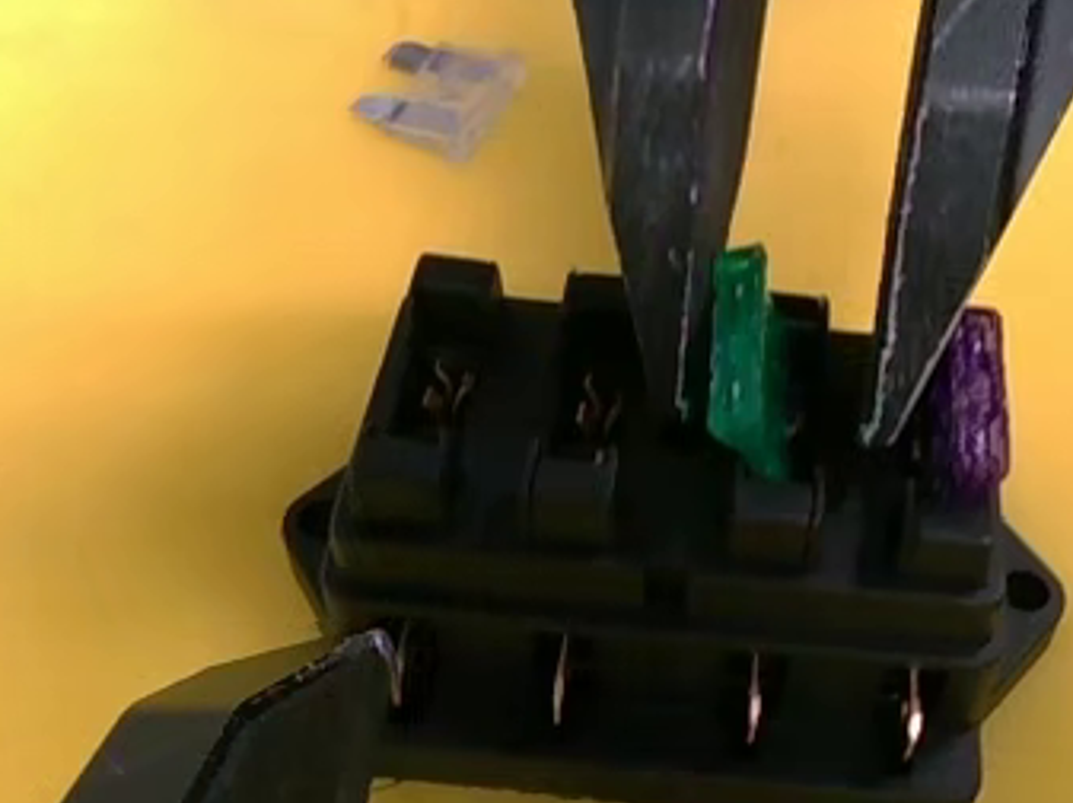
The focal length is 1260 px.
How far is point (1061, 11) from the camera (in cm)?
10.1
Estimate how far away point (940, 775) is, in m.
0.122
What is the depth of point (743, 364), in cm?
11.2
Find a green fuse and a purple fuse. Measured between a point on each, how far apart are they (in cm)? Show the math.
Green fuse: at (749, 387), depth: about 11.2 cm
Purple fuse: at (969, 393), depth: about 11.2 cm
Offset in the image plane: about 2.0 cm
Depth offset = 11.2 - 11.2 = 0.0 cm
Distance = sqrt(offset in the image plane^2 + depth offset^2) = sqrt(2.0^2 + 0.0^2) = 2.0 cm
